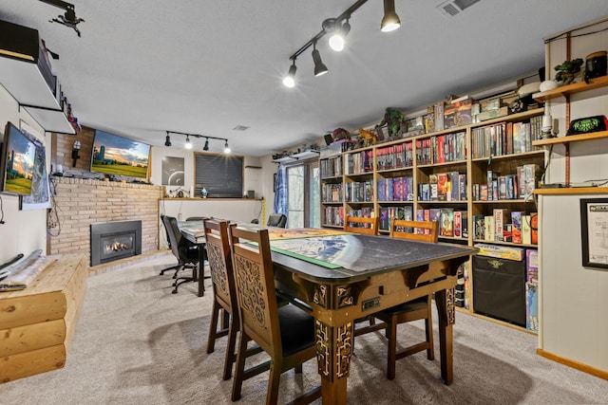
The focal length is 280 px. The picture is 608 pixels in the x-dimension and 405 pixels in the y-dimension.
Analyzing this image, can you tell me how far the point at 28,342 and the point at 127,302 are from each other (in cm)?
125

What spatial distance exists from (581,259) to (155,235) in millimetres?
6033

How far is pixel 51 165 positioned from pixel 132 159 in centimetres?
121

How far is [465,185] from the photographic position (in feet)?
9.25

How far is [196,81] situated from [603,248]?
11.2 feet

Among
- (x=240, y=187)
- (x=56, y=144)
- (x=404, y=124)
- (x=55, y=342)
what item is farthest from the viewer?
(x=240, y=187)

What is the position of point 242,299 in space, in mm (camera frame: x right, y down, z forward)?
(-319, 505, 1441)

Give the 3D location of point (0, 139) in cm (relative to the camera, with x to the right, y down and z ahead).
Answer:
(-244, -50, 222)

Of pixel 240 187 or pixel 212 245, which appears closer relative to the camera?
pixel 212 245

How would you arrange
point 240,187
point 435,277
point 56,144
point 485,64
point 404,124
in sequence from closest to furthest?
1. point 435,277
2. point 485,64
3. point 404,124
4. point 56,144
5. point 240,187

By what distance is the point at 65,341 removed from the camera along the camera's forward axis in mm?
1873

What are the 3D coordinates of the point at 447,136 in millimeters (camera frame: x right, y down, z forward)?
(1529, -707, 2938)

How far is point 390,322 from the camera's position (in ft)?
5.41

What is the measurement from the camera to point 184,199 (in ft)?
19.1

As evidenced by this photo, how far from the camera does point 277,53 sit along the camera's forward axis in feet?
7.16

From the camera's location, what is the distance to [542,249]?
6.59ft

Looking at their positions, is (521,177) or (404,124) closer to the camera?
(521,177)

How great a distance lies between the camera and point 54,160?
4.00m

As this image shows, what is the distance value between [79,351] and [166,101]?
255 cm

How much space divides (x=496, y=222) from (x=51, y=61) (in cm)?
413

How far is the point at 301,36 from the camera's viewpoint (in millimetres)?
1946

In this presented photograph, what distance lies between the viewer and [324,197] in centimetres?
454

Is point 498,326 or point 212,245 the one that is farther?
point 498,326
